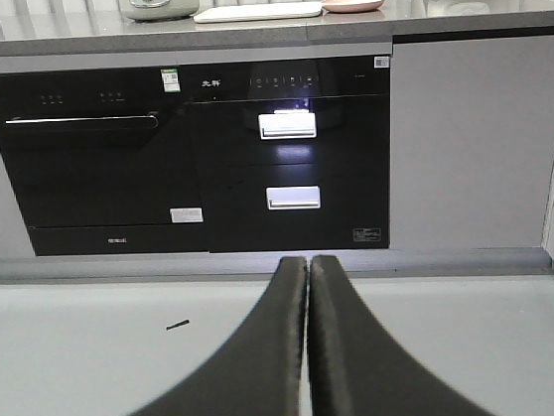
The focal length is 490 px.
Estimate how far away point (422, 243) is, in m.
1.56
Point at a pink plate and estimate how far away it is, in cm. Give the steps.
Position in the image: (346, 3)
Opposite edges: (322, 4), (381, 4)
Span in the image = 381 - 322 = 59 px
Physical span: about 18.0 cm
Distance from the camera = focal length * physical span / span in the image = 490 * 18.0 / 59 = 149.5 cm
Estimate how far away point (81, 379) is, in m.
1.31
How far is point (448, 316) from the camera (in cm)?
143.1
